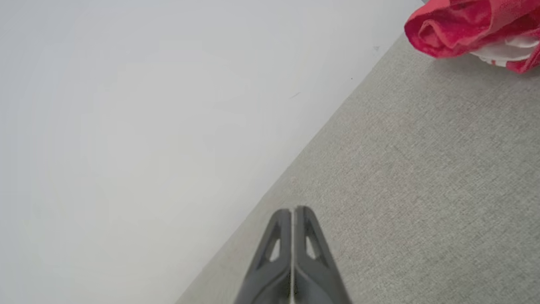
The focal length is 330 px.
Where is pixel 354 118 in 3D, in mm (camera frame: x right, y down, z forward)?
(92, -37, 356)

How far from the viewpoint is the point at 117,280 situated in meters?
0.687

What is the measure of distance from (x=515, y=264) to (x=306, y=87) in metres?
0.484

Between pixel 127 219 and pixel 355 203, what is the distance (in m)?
0.517

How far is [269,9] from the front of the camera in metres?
0.542

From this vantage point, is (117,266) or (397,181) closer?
(397,181)

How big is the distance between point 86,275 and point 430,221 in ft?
2.305

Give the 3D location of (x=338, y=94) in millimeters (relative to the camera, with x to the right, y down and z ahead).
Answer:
(127, -107, 606)

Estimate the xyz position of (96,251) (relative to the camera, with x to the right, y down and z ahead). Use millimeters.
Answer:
(-345, 200, 658)

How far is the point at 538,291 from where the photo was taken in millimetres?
137

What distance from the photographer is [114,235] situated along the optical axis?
2.140 feet

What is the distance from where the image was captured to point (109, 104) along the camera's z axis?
1.897 feet

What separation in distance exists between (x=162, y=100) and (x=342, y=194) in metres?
0.410

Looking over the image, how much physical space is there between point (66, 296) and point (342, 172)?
0.684 m

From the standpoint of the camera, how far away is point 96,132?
591mm

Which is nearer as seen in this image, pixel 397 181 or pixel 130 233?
pixel 397 181

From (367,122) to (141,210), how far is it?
1.606 feet

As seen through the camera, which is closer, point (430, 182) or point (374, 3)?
point (430, 182)

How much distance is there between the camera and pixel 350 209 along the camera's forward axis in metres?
0.273

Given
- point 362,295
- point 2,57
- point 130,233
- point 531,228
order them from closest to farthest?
1. point 531,228
2. point 362,295
3. point 2,57
4. point 130,233

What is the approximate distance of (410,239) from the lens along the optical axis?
0.206 metres

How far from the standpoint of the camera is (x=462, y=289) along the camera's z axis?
0.165 metres

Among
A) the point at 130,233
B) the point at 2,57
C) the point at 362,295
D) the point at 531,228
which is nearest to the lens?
the point at 531,228
